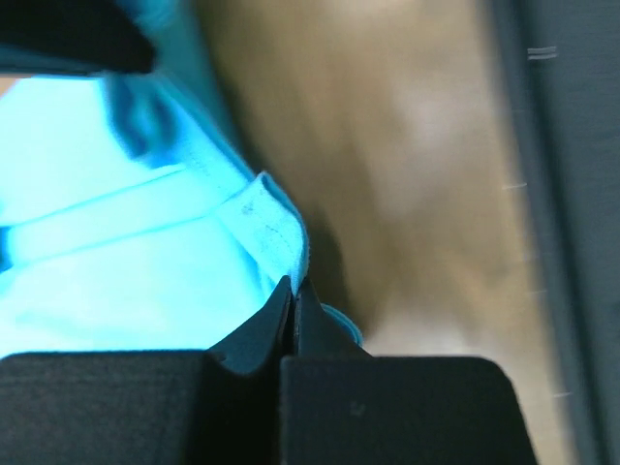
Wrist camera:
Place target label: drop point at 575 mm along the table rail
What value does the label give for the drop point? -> 575 mm
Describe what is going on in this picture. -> A dark two-fingered gripper is pinching the edge of a bright turquoise cloth over a brown surface with a wood-like look. A dark object with a long straight edge runs along the right side, and another dark shape pokes in at the top left.
whether the spot at x=293, y=140 is farther from the viewer than the point at pixel x=263, y=226 -> Yes
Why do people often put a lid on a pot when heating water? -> A lid traps heat and steam, so the water boils sooner and uses less energy.
Give the depth of the spot at x=387, y=252 relative to the camera. -> 17 centimetres
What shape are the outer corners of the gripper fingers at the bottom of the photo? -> Rounded
Can you tell how far the spot at x=432, y=134 is from the camera? -> 15 centimetres
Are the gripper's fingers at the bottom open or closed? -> Closed, pinching the fabric
